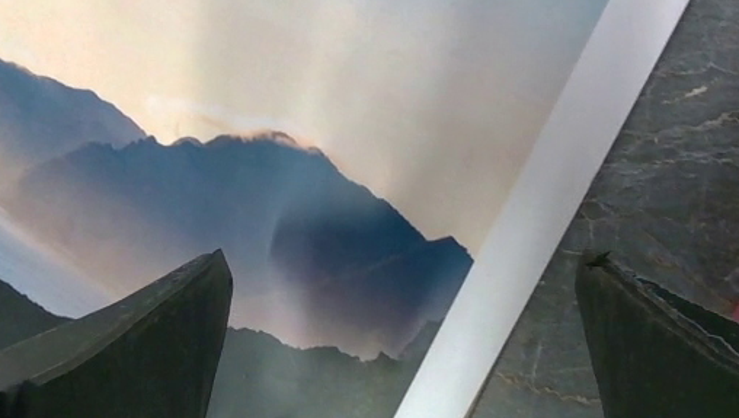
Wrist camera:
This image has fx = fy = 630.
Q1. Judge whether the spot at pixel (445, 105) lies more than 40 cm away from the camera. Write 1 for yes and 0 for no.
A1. 0

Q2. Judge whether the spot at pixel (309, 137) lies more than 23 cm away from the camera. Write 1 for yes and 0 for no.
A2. 0

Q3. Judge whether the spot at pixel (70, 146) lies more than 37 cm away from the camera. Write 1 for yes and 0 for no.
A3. 0

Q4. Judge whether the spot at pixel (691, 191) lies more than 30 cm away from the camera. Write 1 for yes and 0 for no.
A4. 0

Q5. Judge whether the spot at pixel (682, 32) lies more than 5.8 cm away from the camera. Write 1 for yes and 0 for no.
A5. 1

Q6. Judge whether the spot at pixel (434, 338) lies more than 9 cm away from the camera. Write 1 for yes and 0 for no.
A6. 1

